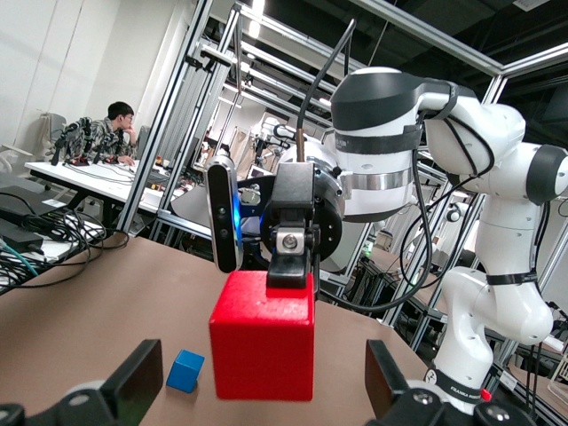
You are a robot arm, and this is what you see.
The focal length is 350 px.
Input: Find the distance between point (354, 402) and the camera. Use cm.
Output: Approx. 83 cm.
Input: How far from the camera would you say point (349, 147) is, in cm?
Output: Approx. 40 cm.
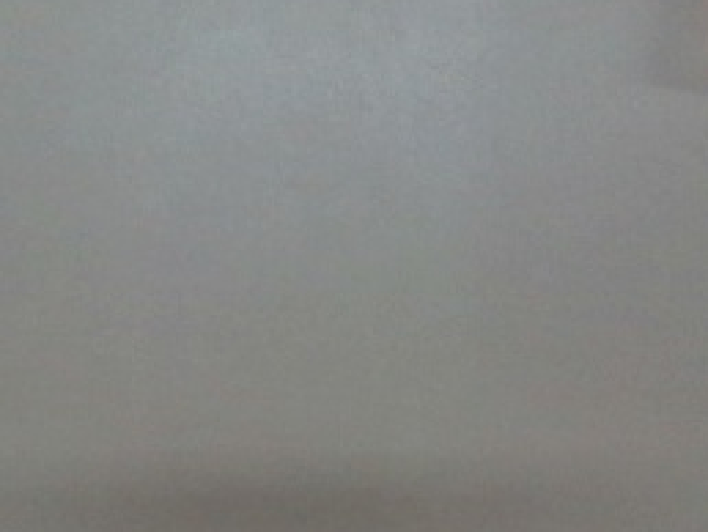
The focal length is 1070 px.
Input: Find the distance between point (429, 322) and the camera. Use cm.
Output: Approx. 59 cm.
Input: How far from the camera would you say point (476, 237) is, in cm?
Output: Approx. 58 cm.
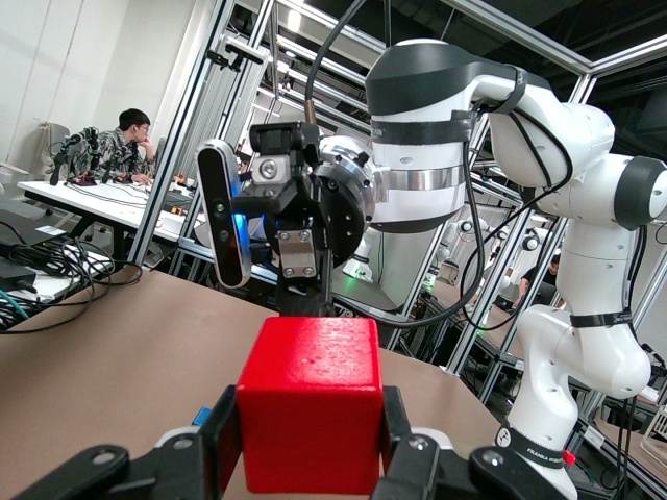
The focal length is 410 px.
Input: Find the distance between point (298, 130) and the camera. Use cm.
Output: Approx. 27 cm.
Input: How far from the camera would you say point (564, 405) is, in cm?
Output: Approx. 78 cm.
